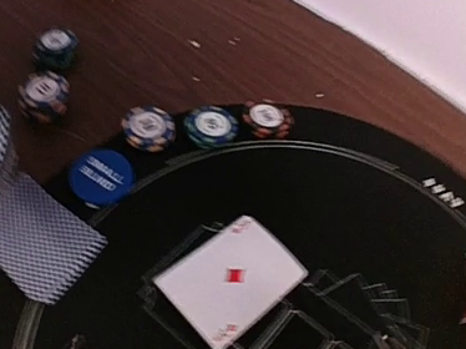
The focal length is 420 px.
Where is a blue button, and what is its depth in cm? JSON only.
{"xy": [101, 175], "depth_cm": 30.5}
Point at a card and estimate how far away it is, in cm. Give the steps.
Position in the image: (239, 273)
Edges: (202, 245), (264, 314)
Apparent size = sqrt((264 - 202)^2 + (314 - 245)^2) = 93 px
Physical size ≈ 6.3 cm
Distance from the camera = focal length * physical size / apparent size = 420 * 6.3 / 93 = 28.5 cm
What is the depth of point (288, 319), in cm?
26.0
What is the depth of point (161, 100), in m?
0.373
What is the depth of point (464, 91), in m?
0.457
